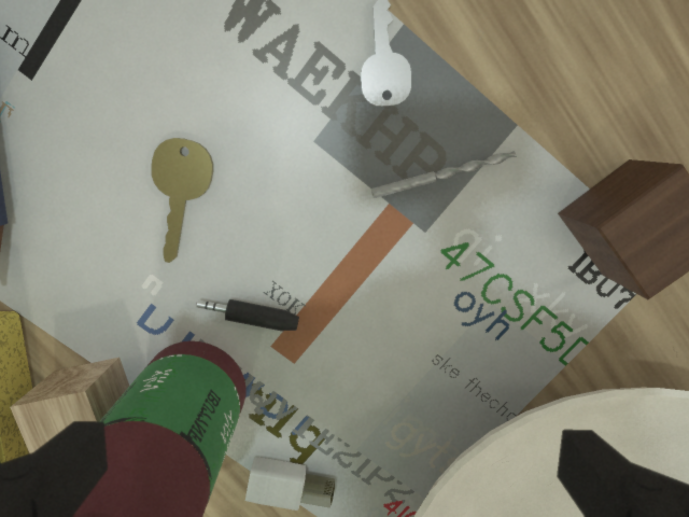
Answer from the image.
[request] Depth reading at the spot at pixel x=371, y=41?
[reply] It's roughly 20.4cm from the lens.
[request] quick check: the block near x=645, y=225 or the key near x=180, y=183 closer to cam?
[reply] The block is the nearer one.
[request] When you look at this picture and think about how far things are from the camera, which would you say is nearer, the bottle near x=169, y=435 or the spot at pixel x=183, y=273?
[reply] That's the bottle near x=169, y=435.
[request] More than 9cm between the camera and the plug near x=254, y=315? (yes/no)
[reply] Yes.
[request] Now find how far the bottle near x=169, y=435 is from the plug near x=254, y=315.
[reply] Best guess: 6.7cm.
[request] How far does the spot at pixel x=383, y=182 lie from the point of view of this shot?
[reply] Roughly 21.7cm.
